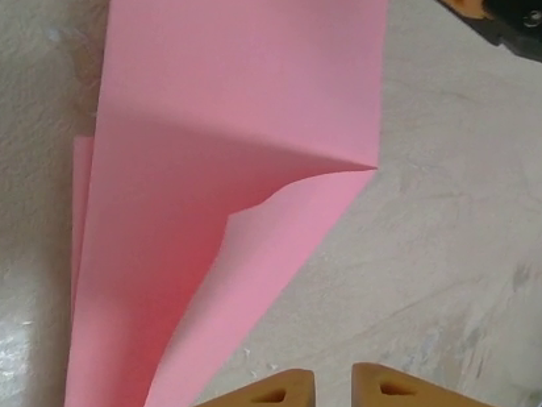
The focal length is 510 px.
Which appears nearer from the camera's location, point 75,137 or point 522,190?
point 75,137

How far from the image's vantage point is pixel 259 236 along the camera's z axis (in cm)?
16.0

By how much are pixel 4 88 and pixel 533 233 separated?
0.290 m

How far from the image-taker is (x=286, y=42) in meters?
0.152

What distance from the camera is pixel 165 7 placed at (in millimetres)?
127

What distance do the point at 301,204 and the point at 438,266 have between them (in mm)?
97

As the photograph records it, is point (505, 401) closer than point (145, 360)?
No

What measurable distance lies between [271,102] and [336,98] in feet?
0.091

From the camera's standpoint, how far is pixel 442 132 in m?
0.214

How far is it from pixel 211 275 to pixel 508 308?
218mm

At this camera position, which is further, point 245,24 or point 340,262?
point 340,262

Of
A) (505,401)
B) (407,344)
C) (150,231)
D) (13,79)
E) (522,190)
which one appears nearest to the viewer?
(13,79)

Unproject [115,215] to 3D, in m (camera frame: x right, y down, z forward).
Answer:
(-0.037, 0.003, 0.129)

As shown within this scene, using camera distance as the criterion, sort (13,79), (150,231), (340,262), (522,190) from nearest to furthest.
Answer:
1. (13,79)
2. (150,231)
3. (340,262)
4. (522,190)

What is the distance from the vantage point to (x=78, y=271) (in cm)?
12.5

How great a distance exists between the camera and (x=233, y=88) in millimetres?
144

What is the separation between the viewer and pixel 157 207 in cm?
13.6

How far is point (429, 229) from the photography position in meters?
0.221

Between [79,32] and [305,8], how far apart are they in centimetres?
6.8

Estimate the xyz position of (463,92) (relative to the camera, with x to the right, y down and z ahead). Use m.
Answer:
(0.085, -0.049, 0.219)

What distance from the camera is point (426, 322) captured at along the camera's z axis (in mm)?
235

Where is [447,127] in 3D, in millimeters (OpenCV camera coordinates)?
(77, -33, 215)

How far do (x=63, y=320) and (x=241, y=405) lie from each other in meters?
0.067
